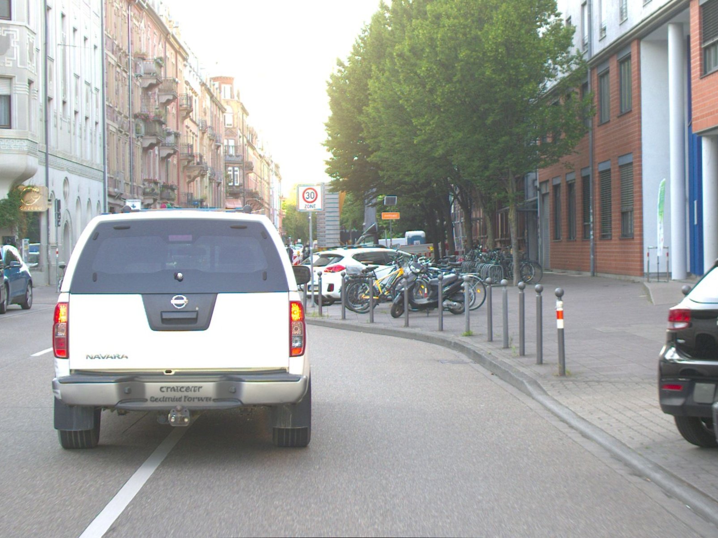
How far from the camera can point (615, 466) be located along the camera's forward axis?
1078cm

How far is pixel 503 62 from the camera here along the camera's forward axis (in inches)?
1740

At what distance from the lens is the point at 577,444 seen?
12.0 meters

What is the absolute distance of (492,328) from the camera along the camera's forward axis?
25899 mm

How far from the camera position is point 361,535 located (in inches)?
318

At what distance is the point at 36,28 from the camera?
171 feet

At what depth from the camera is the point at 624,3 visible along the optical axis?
4859 centimetres

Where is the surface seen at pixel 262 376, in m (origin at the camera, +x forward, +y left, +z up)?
(10.26, 0.64, -0.71)

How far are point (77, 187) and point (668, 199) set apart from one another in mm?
27692

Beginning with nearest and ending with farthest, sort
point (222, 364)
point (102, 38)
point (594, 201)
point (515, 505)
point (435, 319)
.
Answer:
point (515, 505), point (222, 364), point (435, 319), point (594, 201), point (102, 38)

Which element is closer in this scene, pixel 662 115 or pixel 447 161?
pixel 662 115

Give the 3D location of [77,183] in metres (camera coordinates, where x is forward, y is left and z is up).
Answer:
(63.13, 11.59, 3.52)

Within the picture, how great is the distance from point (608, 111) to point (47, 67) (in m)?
20.0

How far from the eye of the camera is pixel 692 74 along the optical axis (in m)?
41.0

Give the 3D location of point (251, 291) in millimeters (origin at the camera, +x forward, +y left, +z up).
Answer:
(10247, 715, -148)

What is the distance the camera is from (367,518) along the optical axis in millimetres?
8675

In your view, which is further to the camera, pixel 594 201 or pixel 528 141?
pixel 594 201

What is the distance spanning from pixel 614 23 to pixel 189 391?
42678 millimetres

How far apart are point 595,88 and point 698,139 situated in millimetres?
10978

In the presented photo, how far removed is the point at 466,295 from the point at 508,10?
19.4m

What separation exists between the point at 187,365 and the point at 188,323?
0.92ft

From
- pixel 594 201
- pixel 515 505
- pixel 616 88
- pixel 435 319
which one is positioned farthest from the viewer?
pixel 594 201

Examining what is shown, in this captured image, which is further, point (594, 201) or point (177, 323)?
point (594, 201)
